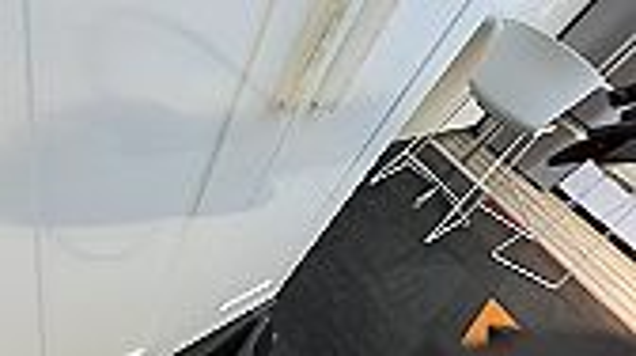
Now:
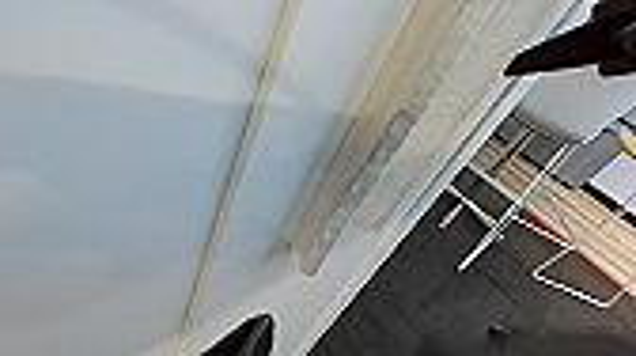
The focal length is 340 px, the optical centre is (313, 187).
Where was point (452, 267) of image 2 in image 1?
[419, 239]
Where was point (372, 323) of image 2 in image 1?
[343, 273]
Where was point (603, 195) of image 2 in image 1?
[569, 198]
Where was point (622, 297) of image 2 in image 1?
[568, 280]
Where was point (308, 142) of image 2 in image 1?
[293, 27]
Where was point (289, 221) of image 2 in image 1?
[280, 84]
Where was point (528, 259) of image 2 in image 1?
[489, 242]
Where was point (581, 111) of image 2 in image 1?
[535, 105]
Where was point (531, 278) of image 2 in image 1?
[491, 257]
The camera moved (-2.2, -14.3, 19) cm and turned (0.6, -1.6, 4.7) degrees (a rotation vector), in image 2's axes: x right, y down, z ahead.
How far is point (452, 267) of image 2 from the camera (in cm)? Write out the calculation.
In image 1: (419, 239)
Lens distortion: small
Corrected for the turn = (419, 239) rotated by (-0.6, 1.6, -4.7) degrees = (434, 234)
Disparity in y = 234 - 267 = -33 px
Pixels from centre = 234 - 187 = 47 px
Depth = (focal length * move down - pixels from centre * move ahead) / disparity = (340 * (-14.3) - 47 * 19) / (-33) = (-4862 - 893) / (-33) = -5755 / (-33) = 174.4 cm
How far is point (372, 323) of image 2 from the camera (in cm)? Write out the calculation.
In image 1: (343, 273)
Lens distortion: small
Corrected for the turn = (343, 273) rotated by (-0.6, 1.6, -4.7) degrees = (360, 274)
Disparity in y = 274 - 323 = -49 px
Pixels from centre = 274 - 187 = 87 px
Depth = (focal length * move down - pixels from centre * move ahead) / disparity = (340 * (-14.3) - 87 * 19) / (-49) = (-4862 - 1653) / (-49) = -6515 / (-49) = 133.0 cm
